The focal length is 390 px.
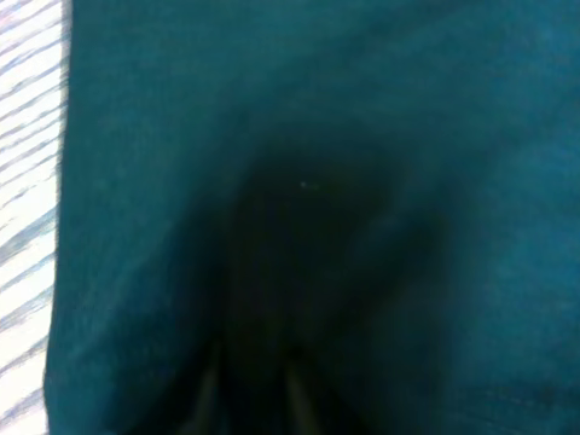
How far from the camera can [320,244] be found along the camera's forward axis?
0.327 ft

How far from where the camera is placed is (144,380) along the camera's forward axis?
97 mm

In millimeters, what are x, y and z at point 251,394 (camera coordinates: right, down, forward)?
(-10, 44, 96)

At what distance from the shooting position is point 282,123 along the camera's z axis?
9.9cm

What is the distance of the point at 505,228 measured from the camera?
10.5 centimetres

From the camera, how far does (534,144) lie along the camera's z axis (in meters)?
0.105

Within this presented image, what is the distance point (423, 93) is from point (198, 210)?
64 mm

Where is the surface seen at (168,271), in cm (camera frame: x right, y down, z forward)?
(-3.1, 1.4, 9.7)

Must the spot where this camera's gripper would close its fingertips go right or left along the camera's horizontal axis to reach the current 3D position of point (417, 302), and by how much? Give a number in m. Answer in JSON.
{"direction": "right", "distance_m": 0.042}

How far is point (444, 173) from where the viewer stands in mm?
103

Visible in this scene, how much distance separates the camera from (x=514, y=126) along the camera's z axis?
0.105 meters

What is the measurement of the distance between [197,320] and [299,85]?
2.56 inches

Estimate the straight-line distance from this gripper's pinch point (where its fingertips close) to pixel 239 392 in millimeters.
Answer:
9

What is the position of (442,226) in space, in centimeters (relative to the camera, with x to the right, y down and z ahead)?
(3.8, 0.2, 10.3)

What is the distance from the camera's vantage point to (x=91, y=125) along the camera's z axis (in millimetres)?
96

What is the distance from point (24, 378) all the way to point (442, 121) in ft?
0.422

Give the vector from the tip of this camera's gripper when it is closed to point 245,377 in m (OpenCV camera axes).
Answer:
(-0.001, 0.006, 0.003)

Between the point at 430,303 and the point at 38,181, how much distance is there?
0.106 meters

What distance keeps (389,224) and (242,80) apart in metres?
0.052

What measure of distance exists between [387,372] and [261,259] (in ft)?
0.140

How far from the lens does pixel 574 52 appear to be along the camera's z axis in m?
0.105
